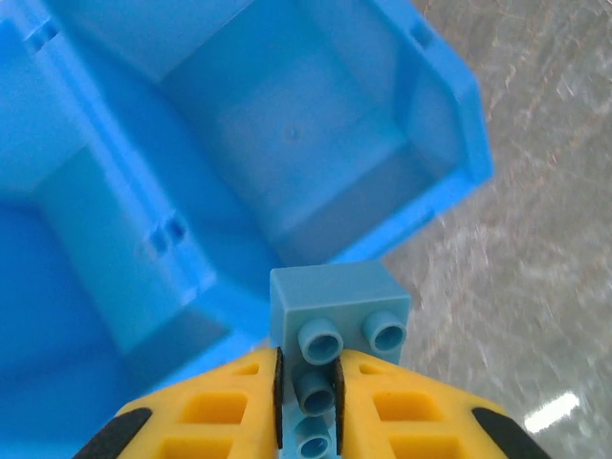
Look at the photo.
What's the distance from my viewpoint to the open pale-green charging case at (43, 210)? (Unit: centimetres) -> This image doesn't seem to have an open pale-green charging case in it.
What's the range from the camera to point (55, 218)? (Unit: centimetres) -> It's 32.2 centimetres away.
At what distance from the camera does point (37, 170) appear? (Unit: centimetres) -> Somewhere near 31.3 centimetres.
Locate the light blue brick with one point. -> (335, 300)
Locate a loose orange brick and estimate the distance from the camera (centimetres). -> This photo doesn't show any loose orange brick.
